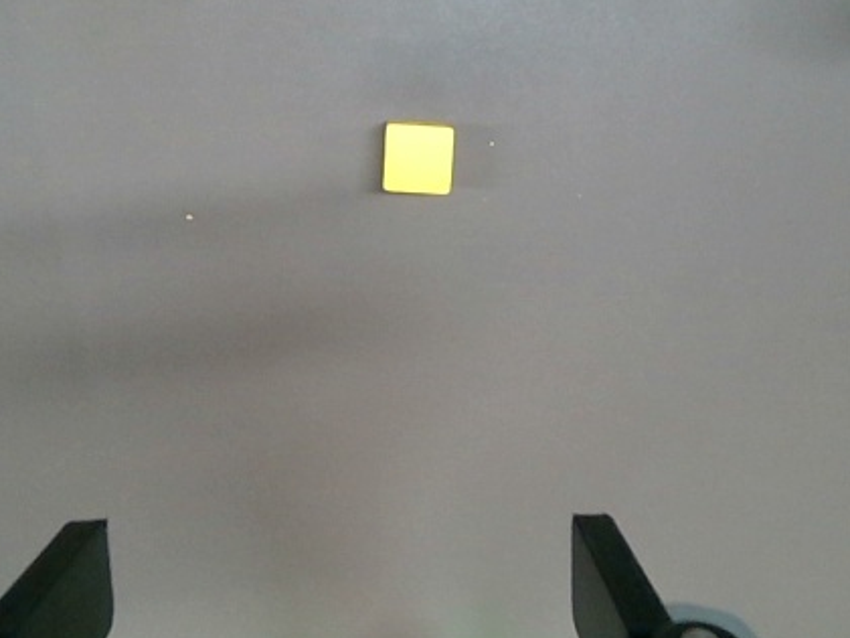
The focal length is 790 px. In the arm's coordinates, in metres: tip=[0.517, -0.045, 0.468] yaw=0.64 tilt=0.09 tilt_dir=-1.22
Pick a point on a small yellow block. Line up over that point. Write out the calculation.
Small yellow block: pixel (417, 146)
Going straight down, the gripper lands at: (389, 200)
Error right in the picture ≈ 0.022 m
Error up in the picture ≈ 0.046 m
Picture right, in the arm's axes = (cos(yaw), sin(yaw)) = (cos(0.64), sin(0.64)) = (0.802, 0.597)
Picture up, in the arm's axes = (-sin(yaw), cos(yaw)) = (-0.597, 0.802)
Move = error right · picture right + error up · picture up = 0.022 · (0.802, 0.597) + 0.046 · (-0.597, 0.802) = (-0.010, 0.050) m
Goal = tip + move = (0.517, -0.045) + (-0.010, 0.050) = (0.507, 0.005) m
Length of the move = √((-0.010)² + 0.050²) = 0.051 m
Lined up already (within 0.02 m)? 0.051 ≥ 0.02, so no
